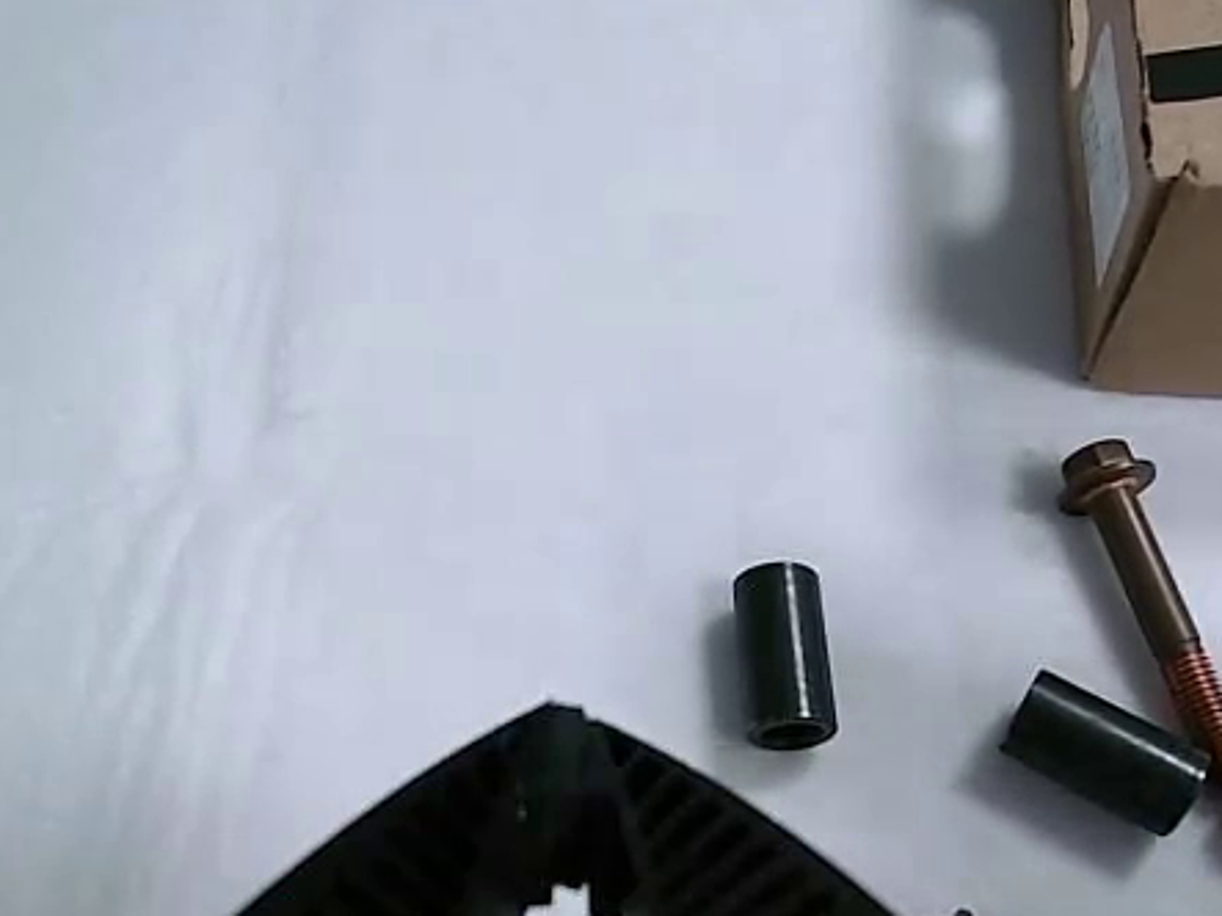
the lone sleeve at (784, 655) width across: 0.7 inches.
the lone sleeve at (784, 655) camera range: 9.7 inches.
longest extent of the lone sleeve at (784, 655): 1.5 inches.
